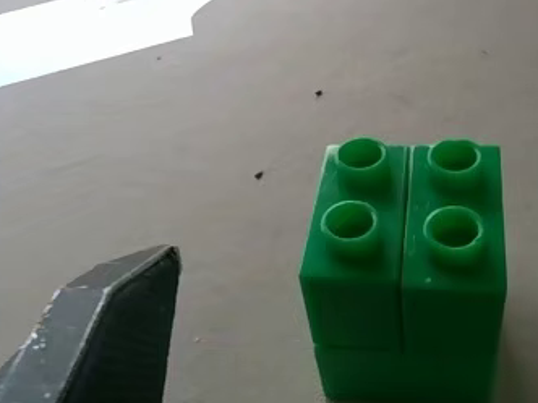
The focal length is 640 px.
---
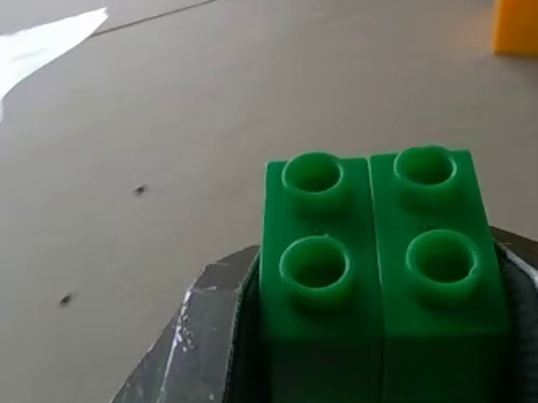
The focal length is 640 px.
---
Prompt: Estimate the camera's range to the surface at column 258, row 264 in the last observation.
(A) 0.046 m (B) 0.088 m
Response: B

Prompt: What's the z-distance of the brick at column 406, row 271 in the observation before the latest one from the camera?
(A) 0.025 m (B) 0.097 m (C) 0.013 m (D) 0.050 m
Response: B

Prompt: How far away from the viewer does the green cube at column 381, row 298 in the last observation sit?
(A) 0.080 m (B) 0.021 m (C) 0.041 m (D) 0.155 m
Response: A

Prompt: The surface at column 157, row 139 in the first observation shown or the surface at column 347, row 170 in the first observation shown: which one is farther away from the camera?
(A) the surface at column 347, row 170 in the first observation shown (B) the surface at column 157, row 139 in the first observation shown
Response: B

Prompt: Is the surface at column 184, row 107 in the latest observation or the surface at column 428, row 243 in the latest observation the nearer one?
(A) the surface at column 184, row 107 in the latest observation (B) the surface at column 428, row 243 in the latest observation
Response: B

